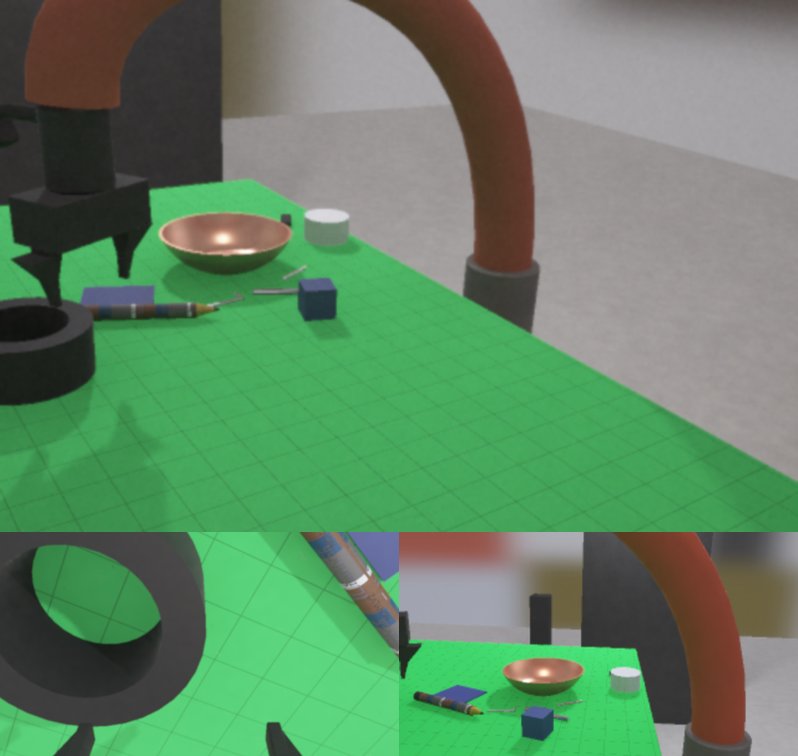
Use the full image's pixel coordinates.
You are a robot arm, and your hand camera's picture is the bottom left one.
Question: How far in front of the end effector tip, along its axis, is the roll of tape? Use centimetres.
Answer: 4.7 centimetres

Question: Before grasping, in my camera's picture, do I need to go up or down to point straight at the marker?
Answer: Up

Question: If you want to line up with the marker, is it a left or a right move?
Answer: Right

Question: Give the two-axis move, ignoring depth, that centers the gripper on the roll of tape. Use centimetres.
Answer: Left by 6.4 centimetres, then up by 0.3 centimetres

Question: From the tips of the fingers, how far forward along the approach axis is the marker? Use centimetres.
Answer: 5.5 centimetres

